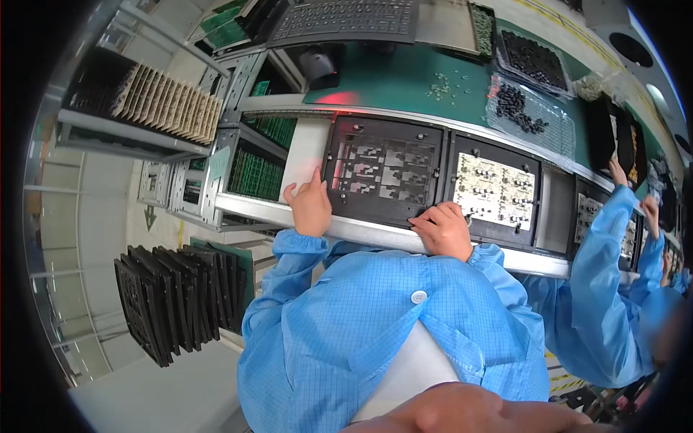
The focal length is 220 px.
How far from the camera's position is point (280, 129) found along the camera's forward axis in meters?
0.841

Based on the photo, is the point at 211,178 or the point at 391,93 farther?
the point at 211,178

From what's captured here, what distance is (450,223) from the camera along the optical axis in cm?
37.9

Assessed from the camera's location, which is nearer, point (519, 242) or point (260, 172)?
point (519, 242)

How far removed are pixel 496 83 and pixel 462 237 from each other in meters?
0.406

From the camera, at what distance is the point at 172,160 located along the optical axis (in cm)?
62.6

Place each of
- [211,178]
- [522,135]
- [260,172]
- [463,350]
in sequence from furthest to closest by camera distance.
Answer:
[260,172] → [211,178] → [522,135] → [463,350]

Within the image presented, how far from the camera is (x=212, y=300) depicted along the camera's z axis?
1.815 feet

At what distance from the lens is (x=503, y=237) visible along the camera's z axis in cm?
41.9

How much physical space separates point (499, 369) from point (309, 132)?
0.663 m

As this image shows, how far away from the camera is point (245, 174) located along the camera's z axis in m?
0.757

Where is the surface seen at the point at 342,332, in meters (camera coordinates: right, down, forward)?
(-0.019, 0.130, 0.229)

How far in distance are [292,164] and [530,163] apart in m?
0.645

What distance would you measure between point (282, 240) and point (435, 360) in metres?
0.339

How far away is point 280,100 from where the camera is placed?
0.508m

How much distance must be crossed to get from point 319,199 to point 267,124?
1.678 feet

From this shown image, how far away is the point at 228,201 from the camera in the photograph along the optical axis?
548mm

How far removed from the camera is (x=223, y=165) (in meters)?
0.580

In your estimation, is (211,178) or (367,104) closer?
(367,104)

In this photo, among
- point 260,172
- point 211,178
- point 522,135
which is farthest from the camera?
point 260,172

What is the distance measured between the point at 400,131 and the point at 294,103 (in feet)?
0.913

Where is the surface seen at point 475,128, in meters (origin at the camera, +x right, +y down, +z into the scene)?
(0.259, -0.201, 0.423)

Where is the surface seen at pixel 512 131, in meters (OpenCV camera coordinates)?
(0.365, -0.206, 0.408)
